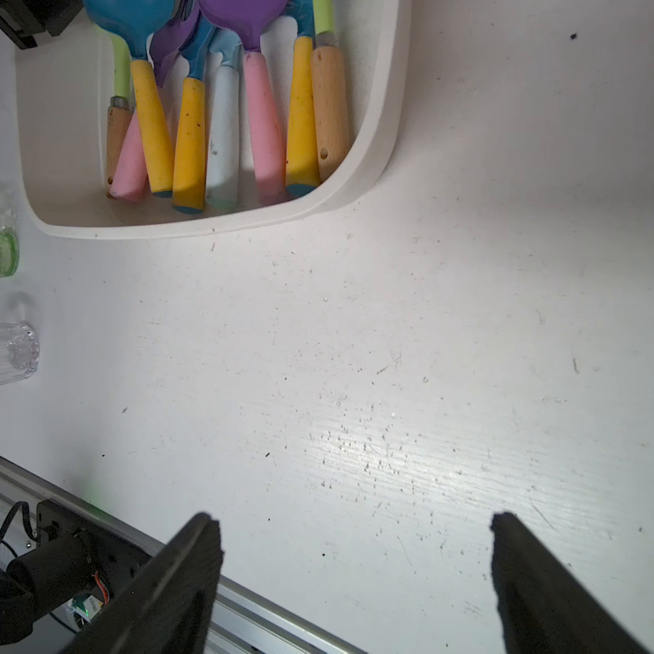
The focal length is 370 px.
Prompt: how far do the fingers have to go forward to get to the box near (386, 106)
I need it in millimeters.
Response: Approximately 151 millimeters.

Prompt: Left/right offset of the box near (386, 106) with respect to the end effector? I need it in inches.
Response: Right 0.7 inches.

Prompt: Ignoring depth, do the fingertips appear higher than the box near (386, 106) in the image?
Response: No.

